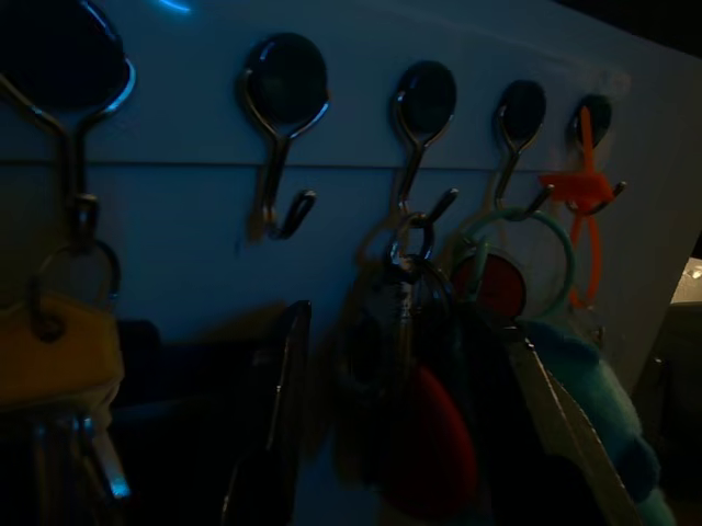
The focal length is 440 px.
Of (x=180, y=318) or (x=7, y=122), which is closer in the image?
(x=7, y=122)

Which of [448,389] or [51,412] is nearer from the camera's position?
[51,412]

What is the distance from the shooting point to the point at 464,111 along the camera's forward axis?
0.130 metres

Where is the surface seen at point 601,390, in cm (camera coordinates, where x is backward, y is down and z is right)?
(-12.7, 3.7, 7.3)

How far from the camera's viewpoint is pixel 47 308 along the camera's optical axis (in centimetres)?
7.6

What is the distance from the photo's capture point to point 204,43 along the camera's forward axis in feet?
0.274

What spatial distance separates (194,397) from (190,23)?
83 mm

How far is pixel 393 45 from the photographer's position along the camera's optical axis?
108 mm

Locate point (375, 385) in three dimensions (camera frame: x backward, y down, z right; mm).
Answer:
(-124, 34, 7)

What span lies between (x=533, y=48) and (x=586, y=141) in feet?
0.141

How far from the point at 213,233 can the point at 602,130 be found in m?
0.150

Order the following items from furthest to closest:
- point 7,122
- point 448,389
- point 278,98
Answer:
1. point 448,389
2. point 278,98
3. point 7,122

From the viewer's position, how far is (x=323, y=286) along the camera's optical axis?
122 millimetres

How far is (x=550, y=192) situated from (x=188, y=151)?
127mm

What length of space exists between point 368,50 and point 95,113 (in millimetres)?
62

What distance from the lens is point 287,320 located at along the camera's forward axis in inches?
3.55

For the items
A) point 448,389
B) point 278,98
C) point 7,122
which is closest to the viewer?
point 7,122

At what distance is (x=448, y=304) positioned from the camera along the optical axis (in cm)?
11.9

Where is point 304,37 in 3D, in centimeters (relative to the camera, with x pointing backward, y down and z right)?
(-9.4, -4.9, -1.0)

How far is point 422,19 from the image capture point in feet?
0.367

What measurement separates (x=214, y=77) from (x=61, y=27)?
1.01 inches

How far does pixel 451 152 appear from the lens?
0.131 m

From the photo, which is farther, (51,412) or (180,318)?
(180,318)
